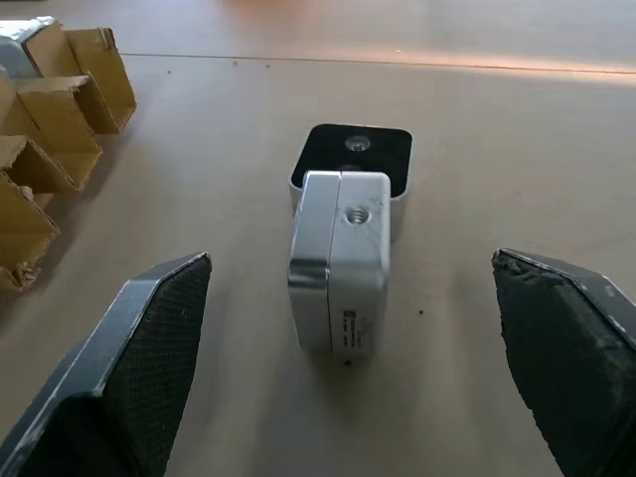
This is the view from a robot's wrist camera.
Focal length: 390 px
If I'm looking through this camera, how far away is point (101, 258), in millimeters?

138

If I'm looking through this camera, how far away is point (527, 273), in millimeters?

83

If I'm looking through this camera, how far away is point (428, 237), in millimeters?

132

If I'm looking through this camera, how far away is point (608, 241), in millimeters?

128

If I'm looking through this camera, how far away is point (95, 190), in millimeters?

163

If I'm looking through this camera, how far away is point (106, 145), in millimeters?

184

